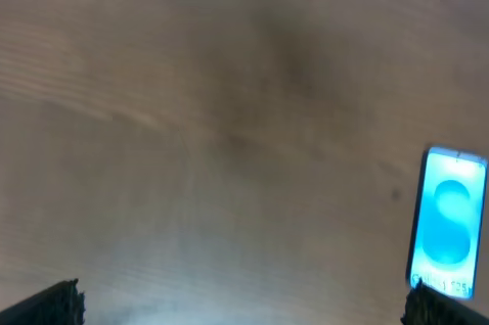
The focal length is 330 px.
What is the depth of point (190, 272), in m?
0.353
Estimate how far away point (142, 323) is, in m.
0.344
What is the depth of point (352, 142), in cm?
38.4
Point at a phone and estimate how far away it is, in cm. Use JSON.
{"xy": [446, 226], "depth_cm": 37.1}
